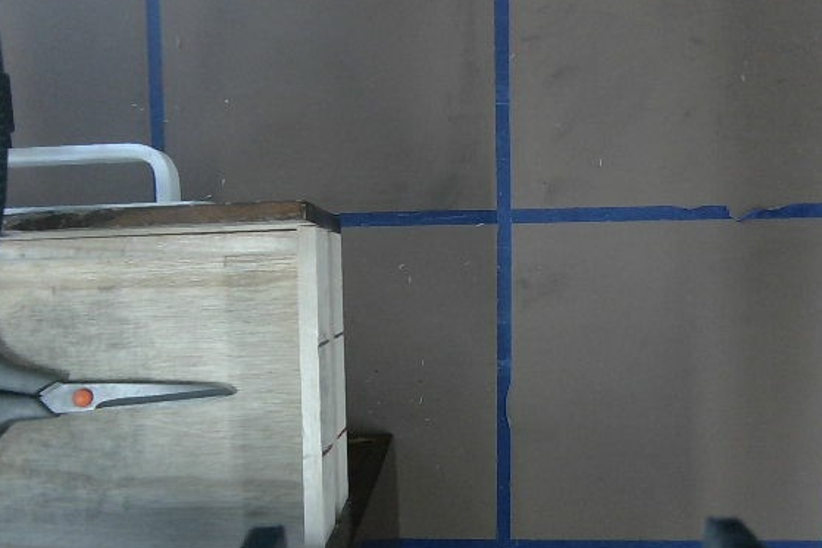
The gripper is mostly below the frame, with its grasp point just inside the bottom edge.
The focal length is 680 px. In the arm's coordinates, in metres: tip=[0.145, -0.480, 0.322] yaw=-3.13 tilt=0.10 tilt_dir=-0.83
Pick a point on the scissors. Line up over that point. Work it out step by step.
Scissors: at (6, 393)
Spot straight below the gripper: (491, 357)
Gap right in the image: about -0.262 m
Gap up in the image: about 0.001 m
Image right, in the arm's axes = (cos(yaw), sin(yaw)) = (cos(-3.13), sin(-3.13)) = (-1.000, -0.012)
Image up, in the arm's axes = (-sin(yaw), cos(yaw)) = (0.012, -1.000)
Move = gap right * image right + gap up * image up = -0.262 * (-1.000, -0.012) + 0.001 * (0.012, -1.000) = (0.262, 0.002) m
New position = tip + move = (0.145, -0.480) + (0.262, 0.002) = (0.407, -0.478) m
Distance to move = sqrt(0.262^2 + 0.002^2) = 0.262 m
Already lined up (within 0.02 m)? 0.262 >= 0.02, so no
